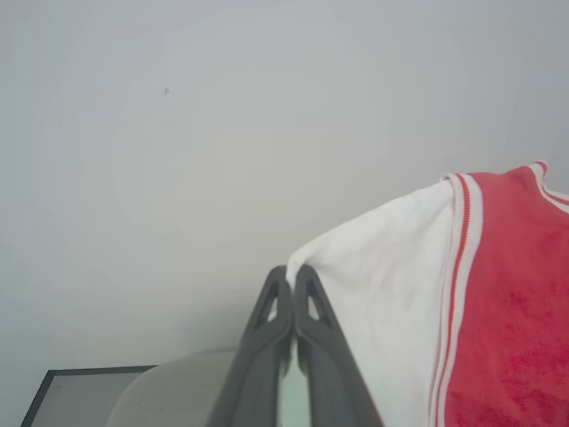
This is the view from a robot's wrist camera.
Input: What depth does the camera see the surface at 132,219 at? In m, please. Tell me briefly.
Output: The distance between the lens and the surface at 132,219 is 0.486 m.
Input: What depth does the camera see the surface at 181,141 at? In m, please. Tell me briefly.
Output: The distance between the lens and the surface at 181,141 is 0.415 m.
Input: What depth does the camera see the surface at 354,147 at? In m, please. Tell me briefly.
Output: The distance between the lens and the surface at 354,147 is 0.420 m.
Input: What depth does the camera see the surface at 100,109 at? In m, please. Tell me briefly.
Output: The distance between the lens and the surface at 100,109 is 0.391 m.
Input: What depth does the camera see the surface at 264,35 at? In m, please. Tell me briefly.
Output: The distance between the lens and the surface at 264,35 is 0.346 m.
